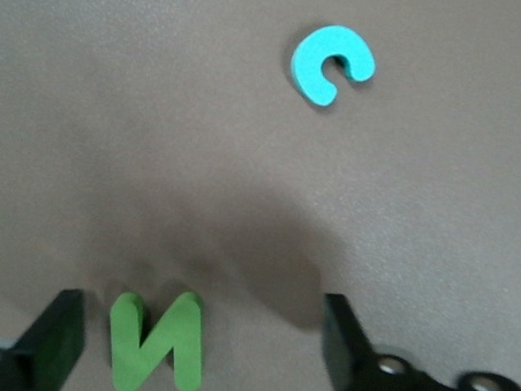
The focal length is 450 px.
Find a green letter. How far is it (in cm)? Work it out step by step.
Location: (137, 352)
Edges: (111, 341), (201, 341)
Size in pixels = 201 - 111 = 90 px
Actual size ≈ 3.0 cm
Distance = focal length · actual size / size in pixels = 450 · 3.0 / 90 = 15.0 cm
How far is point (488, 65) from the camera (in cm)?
15.0
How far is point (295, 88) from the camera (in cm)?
15.0
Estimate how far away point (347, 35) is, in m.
0.143
